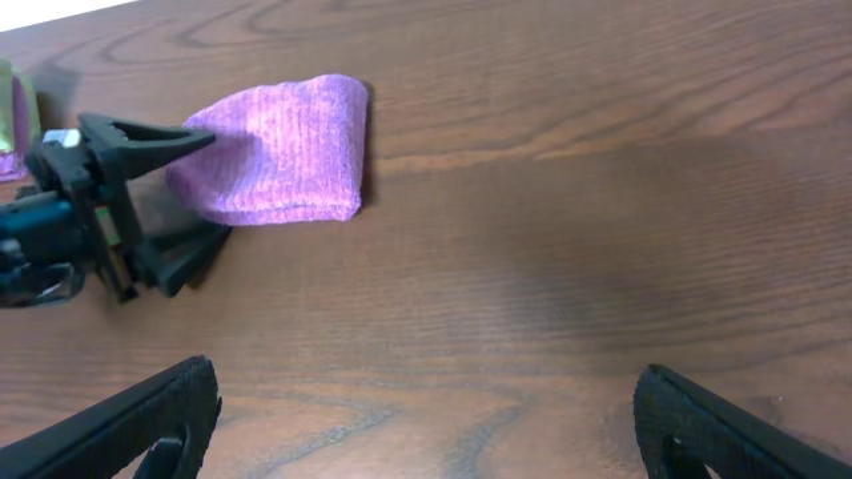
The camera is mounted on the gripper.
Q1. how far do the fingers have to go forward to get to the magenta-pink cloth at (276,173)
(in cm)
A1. Roughly 25.6cm.

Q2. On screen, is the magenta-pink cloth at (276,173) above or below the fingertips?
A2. Above.

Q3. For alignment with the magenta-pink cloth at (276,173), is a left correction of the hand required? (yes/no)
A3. Yes.

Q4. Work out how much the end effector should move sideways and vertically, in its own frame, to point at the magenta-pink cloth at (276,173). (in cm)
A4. Left: 11.6cm, down: 2.3cm.

